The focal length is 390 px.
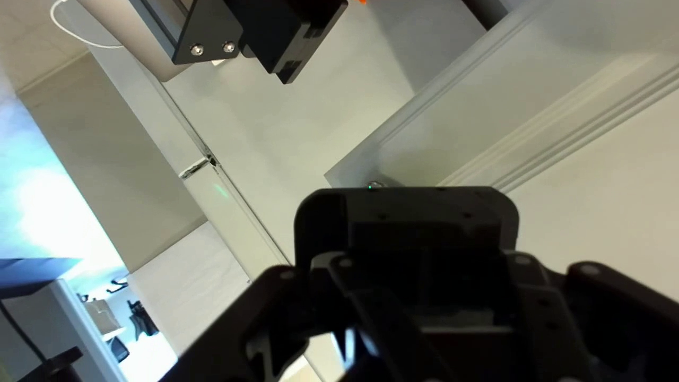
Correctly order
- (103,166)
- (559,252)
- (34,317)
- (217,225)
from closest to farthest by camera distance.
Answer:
1. (559,252)
2. (217,225)
3. (103,166)
4. (34,317)

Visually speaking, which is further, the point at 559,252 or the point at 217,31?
the point at 217,31

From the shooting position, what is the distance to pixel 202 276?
1.704 meters

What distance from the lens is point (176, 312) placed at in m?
1.650

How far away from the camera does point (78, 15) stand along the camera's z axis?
620 mm

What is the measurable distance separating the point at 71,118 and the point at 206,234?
832 millimetres

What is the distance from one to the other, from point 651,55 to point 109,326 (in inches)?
172.85

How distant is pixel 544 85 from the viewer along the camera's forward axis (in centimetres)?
23.4

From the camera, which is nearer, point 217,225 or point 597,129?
point 597,129

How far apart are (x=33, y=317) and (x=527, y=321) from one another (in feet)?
14.101

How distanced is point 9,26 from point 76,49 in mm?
277

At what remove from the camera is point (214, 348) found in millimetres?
87

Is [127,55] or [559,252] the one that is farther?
[127,55]

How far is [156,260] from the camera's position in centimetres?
170.1

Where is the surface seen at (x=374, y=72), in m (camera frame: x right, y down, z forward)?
(0.075, -0.279, 0.894)

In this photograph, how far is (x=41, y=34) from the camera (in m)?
1.636

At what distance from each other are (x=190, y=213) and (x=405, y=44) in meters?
1.264

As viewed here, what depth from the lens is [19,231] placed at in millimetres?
2565

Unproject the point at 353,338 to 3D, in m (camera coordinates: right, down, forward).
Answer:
(0.003, 0.038, 0.103)

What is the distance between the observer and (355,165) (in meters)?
0.315

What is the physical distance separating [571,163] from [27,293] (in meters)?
4.288

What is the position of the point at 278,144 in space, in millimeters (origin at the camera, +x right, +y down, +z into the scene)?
(-143, -111, 877)

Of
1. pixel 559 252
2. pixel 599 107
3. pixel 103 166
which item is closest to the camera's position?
pixel 599 107
